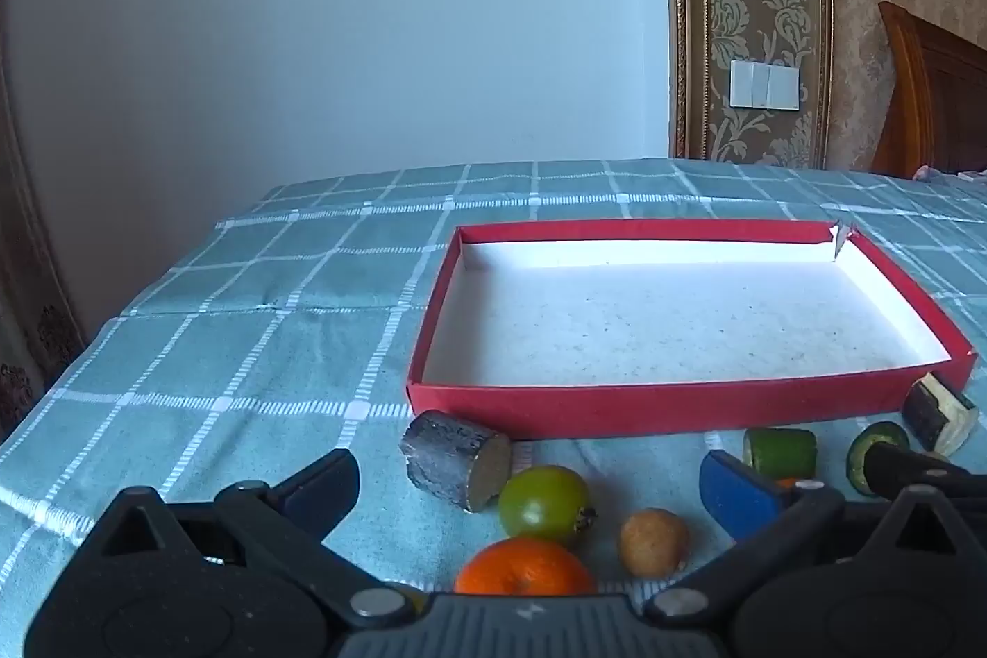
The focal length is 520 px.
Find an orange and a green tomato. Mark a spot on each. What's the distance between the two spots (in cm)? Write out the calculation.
Orange: pixel (519, 566), depth ≈ 14.7 cm
Green tomato: pixel (546, 500), depth ≈ 17.4 cm
Gap in the image plane ≈ 1.6 cm
Depth gap = 17.4 - 14.7 = 2.7 cm
Distance = √(gap in the image plane² + depth gap²) = √(1.6² + 2.7²) = 3.1 cm
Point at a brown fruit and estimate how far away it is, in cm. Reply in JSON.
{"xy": [654, 535], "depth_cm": 16.6}
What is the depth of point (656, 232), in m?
0.38
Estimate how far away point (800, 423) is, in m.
0.23
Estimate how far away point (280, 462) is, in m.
0.23
